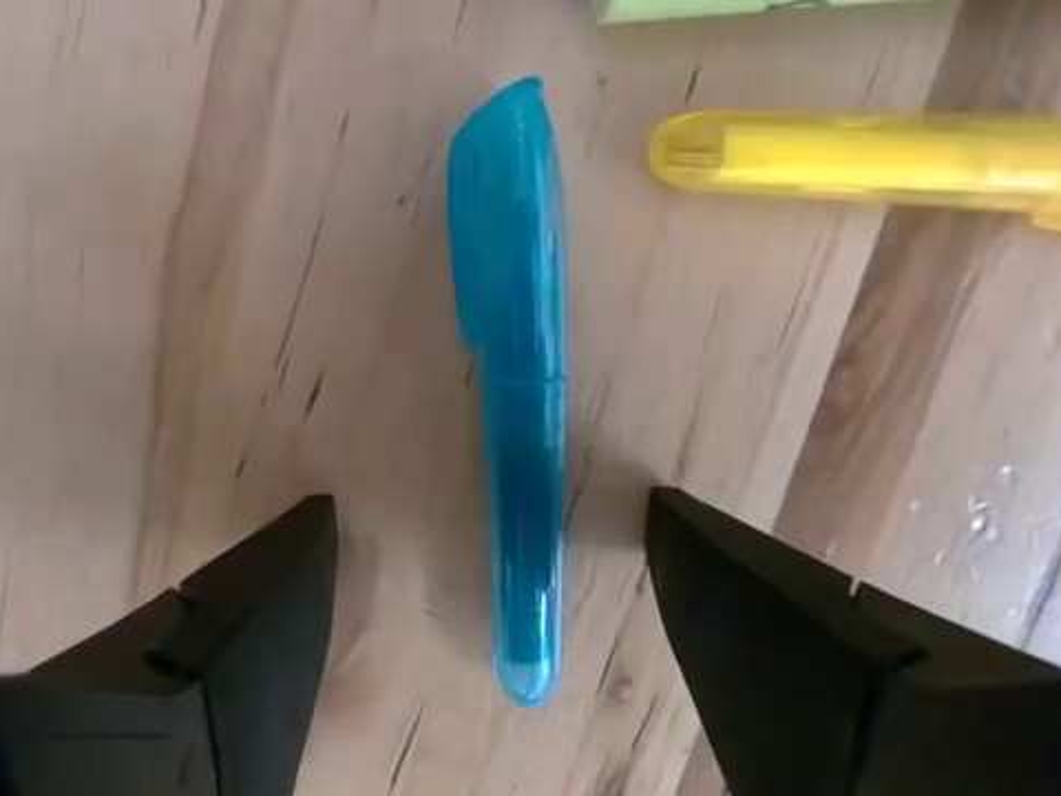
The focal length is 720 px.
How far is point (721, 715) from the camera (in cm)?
8.5
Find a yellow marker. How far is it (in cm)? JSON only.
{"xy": [883, 162], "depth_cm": 8.5}
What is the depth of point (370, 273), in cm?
9.1
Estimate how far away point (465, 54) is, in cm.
8.4
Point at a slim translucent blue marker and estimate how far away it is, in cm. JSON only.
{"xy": [513, 379], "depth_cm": 9.2}
